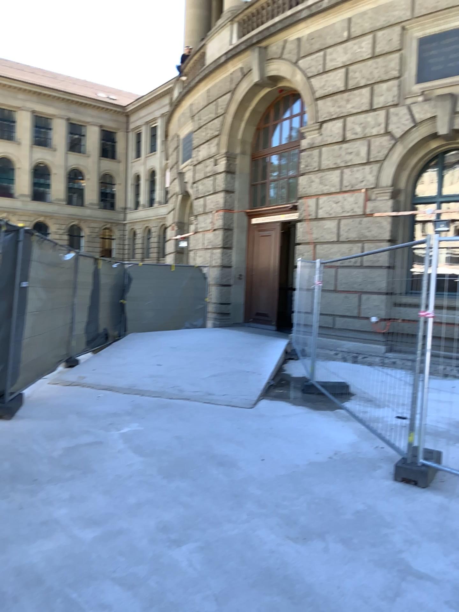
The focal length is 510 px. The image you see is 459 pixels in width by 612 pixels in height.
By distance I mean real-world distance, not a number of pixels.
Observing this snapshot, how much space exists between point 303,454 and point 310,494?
89 cm

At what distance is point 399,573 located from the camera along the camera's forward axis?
270cm

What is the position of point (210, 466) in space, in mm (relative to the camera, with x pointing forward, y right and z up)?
(4113, -163, -1310)

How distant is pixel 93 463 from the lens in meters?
4.02

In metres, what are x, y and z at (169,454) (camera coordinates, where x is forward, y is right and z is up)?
(4.34, -0.52, -1.28)

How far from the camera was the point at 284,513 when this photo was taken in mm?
3332

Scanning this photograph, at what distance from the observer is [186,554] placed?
9.04 feet

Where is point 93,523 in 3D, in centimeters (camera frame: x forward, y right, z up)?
(304, -82, -131)

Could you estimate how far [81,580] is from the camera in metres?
2.47

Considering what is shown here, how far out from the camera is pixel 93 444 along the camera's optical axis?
4.48m

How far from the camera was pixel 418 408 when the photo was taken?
13.5 ft

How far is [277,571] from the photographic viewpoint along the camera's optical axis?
8.66 feet

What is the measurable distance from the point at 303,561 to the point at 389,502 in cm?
115

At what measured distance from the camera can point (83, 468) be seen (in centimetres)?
391
